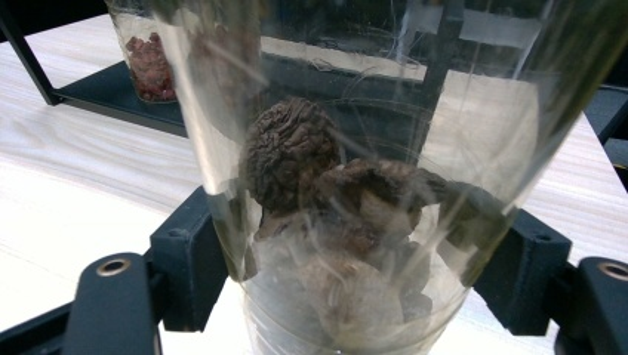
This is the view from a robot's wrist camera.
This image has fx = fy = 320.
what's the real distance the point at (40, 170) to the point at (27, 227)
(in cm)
Looks like 6.6 cm.
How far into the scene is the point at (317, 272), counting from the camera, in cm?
I'd say 6.1 cm.
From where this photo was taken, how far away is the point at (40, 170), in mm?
I'd estimate 271 mm.
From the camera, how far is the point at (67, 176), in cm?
Estimated at 26.7 cm.
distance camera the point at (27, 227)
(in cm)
It's about 22.7 cm away.
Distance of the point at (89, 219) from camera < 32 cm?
Yes.
